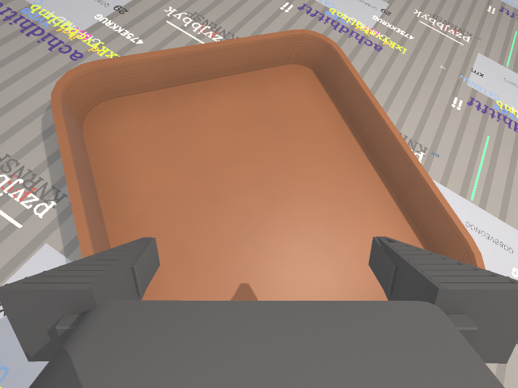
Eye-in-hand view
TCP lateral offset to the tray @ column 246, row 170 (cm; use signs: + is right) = -1.7
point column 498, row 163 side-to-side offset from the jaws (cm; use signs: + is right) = 29.5
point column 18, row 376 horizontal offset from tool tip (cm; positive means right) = -16.9
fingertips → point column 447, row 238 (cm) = 20.8
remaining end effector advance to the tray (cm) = 14.9
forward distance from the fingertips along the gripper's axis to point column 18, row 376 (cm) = 1.0
